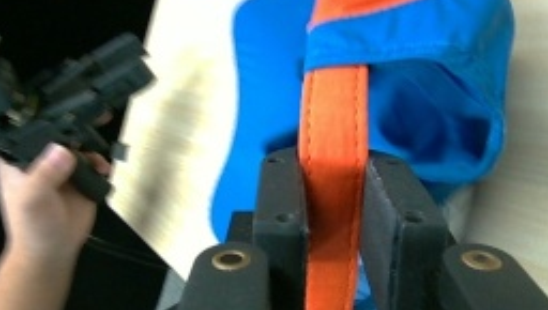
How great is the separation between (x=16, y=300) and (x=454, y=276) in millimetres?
428

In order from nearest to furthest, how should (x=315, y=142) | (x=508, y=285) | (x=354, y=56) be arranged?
(x=508, y=285), (x=315, y=142), (x=354, y=56)

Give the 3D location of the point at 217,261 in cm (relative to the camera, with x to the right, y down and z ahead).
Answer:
(-0.9, 1.6, 7.1)

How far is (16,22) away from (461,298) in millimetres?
1116

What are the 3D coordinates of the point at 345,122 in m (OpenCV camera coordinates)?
(0.017, -0.008, 0.110)

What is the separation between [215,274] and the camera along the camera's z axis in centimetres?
6.8

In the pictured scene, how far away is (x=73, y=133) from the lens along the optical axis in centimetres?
35.2

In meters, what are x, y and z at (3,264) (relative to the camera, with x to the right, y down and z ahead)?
(-0.232, 0.094, 0.405)

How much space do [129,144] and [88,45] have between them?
634 millimetres

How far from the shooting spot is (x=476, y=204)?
0.614 ft

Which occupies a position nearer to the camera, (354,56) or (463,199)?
(354,56)

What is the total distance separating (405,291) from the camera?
7.7cm

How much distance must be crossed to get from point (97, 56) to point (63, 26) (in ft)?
2.393

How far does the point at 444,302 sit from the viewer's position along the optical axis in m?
0.070

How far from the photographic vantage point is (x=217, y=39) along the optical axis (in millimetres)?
408

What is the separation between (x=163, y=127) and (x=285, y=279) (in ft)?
1.329

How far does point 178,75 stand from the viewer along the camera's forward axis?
0.462 meters

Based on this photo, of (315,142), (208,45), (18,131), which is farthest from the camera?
(208,45)

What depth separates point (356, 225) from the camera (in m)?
0.110

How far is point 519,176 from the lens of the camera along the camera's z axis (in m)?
0.175

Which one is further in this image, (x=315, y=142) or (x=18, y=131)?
(x=18, y=131)

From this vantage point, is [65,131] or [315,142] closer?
[315,142]

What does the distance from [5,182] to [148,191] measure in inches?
5.08
